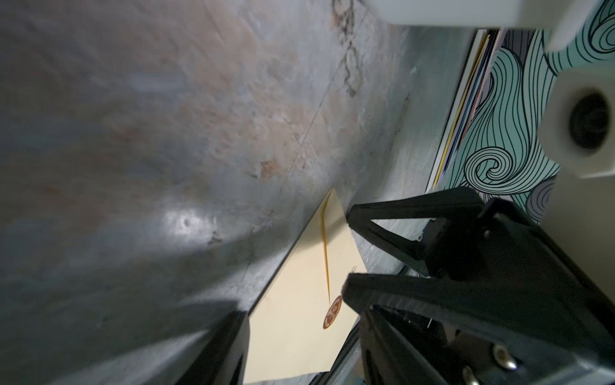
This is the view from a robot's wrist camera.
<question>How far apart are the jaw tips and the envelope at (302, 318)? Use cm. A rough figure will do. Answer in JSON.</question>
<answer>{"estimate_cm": 6}</answer>
